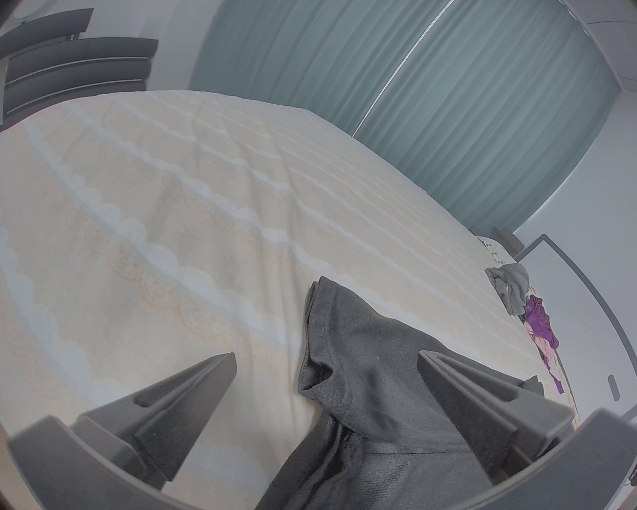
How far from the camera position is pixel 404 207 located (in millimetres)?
493

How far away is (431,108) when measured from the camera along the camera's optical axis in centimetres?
108.7

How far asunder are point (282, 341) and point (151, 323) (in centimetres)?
7.5

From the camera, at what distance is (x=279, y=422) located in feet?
0.272

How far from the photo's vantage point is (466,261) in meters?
0.515

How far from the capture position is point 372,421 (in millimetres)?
89

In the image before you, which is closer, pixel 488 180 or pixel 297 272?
pixel 297 272

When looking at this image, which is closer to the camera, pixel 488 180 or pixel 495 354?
pixel 495 354

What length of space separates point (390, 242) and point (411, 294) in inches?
3.85

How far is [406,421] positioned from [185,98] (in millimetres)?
598

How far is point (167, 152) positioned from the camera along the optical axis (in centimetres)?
17.7

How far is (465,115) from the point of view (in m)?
1.033

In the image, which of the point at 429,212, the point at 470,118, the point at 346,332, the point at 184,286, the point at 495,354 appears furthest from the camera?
the point at 470,118

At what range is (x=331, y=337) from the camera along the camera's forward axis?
126 millimetres

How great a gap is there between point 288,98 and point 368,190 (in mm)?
1400

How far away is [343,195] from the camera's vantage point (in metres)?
0.327

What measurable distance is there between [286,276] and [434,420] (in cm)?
16.0

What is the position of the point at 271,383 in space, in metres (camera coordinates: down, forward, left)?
(0.070, 0.096, 0.026)

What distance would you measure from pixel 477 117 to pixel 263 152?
5.444 feet

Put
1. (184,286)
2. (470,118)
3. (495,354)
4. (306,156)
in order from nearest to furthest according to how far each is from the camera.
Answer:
(184,286)
(495,354)
(306,156)
(470,118)

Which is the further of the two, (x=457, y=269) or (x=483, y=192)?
(x=483, y=192)

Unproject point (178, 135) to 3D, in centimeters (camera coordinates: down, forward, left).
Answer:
(-16.0, 21.0, 18.8)

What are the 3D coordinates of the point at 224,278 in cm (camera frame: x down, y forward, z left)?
(1.5, 12.4, 6.2)
